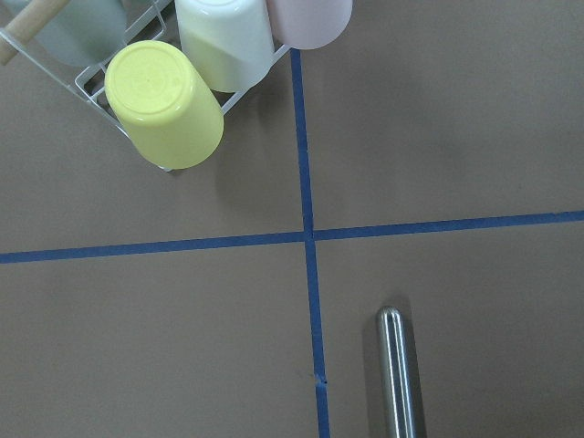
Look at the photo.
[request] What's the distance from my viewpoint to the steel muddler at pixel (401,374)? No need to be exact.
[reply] Around 37 centimeters
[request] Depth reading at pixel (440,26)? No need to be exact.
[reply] Around 42 centimeters
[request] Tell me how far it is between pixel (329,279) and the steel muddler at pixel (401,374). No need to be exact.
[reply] Around 10 centimeters
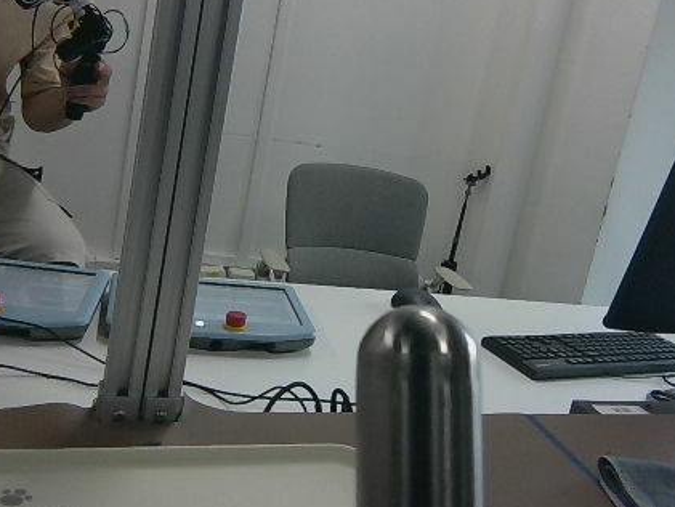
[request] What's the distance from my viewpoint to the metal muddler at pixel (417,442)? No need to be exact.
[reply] Around 13 centimeters
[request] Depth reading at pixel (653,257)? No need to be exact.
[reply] Around 100 centimeters
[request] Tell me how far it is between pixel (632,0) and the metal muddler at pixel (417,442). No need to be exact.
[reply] Around 244 centimeters
